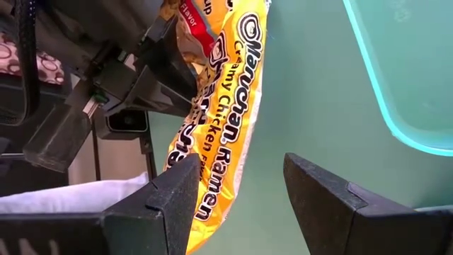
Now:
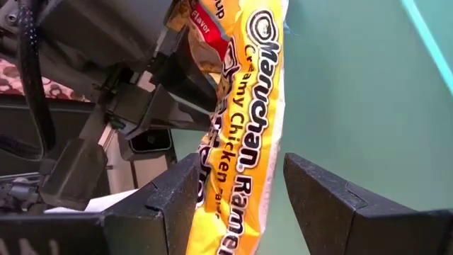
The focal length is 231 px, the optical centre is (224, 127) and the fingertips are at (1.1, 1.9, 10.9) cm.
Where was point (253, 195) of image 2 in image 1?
[230, 165]
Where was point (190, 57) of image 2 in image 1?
[176, 46]
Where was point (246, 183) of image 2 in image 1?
[227, 154]
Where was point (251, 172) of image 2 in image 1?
[231, 145]
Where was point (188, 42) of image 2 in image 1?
[175, 31]
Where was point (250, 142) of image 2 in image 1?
[233, 121]
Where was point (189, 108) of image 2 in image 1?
[170, 92]
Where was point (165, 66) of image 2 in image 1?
[151, 51]
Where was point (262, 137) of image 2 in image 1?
[242, 117]
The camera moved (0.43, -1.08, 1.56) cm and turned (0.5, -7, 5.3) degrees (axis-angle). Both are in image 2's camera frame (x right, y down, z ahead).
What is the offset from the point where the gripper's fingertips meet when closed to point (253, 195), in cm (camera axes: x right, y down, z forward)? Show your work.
Match in image 1: (230, 165)
Lens distortion: small
With the camera's turn undone = (230, 165) rotated by (-0.5, 7, -5.3) degrees = (262, 165)
Disparity in y = 165 - 195 = -30 px
Pixels from centre = 165 - 127 = 38 px
Depth = (focal length * move down - pixels from centre * move ahead) / disparity = (231 * (-1.08) - 38 * 1.56) / (-30) = (-249.48 - 59.28) / (-30) = -308.76 / (-30) = 10.3 cm
Right of the camera = (x - centre x) * depth / focal length = (253 - 224) * 10.3 / 231 = 1.3 cm
Down from the camera = (y - centre y) * depth / focal length = (195 - 127) * 10.3 / 231 = 3.0 cm
Offset = (right, down, depth) - fingertips = (1.3, 3.0, 10.3) - (1.1, 1.9, 10.9) = (0.2, 1.1, -0.6) cm
Between the fingers? yes
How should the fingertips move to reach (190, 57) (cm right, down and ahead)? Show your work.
Match in image 1: (176, 46)
Lens distortion: small
With the camera's turn undone = (176, 46) rotated by (-0.5, 7, -5.3) degrees = (198, 53)
Disparity in x = 198 - 190 = 8 px, too small to triangulate
Depth: about 18.9 cm
Right of the camera = (x - centre x) * depth / focal length = (190 - 224) * 18.9 / 231 = -2.8 cm
Down from the camera = (y - centre y) * depth / focal length = (57 - 127) * 18.9 / 231 = -5.7 cm
Offset = (right, down, depth) - fingertips = (-2.8, -5.7, 18.9) - (1.1, 1.9, 10.9) = (-3.9, -7.6, 8.0) cm
Between the fingers? no
